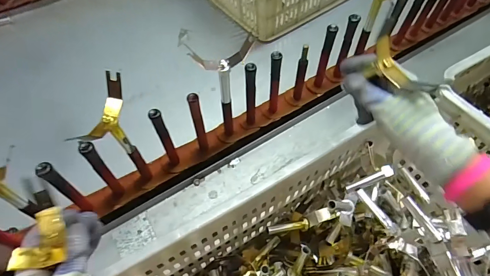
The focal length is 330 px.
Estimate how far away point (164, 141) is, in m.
0.497
